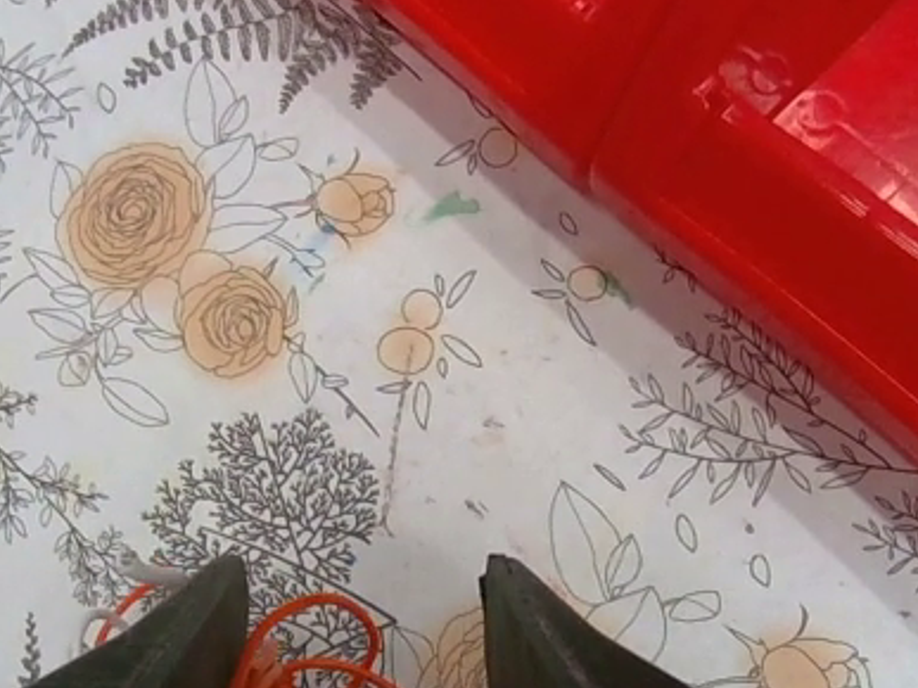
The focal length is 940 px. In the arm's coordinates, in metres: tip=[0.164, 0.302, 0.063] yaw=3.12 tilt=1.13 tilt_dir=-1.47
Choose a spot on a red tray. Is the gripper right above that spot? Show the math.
Red tray: at (850, 96)
Where the gripper would land: (424, 606)
Offset right in the picture ≈ 0.093 m
Offset up in the picture ≈ 0.103 m
Picture right, in the arm's axes = (cos(yaw), sin(yaw)) = (cos(3.12), sin(3.12)) = (-1.000, 0.022)
Picture up, in the arm's axes = (-sin(yaw), cos(yaw)) = (-0.022, -1.000)
Move = offset right · picture right + offset up · picture up = 0.093 · (-1.000, 0.022) + 0.103 · (-0.022, -1.000) = (-0.095, -0.101) m
New position = tip + move = (0.164, 0.302) + (-0.095, -0.101) = (0.069, 0.201) m
Distance to move = √((-0.095)² + (-0.101)²) = 0.139 m
Lined up (within 0.02 m)? 0.139 ≥ 0.02, so no
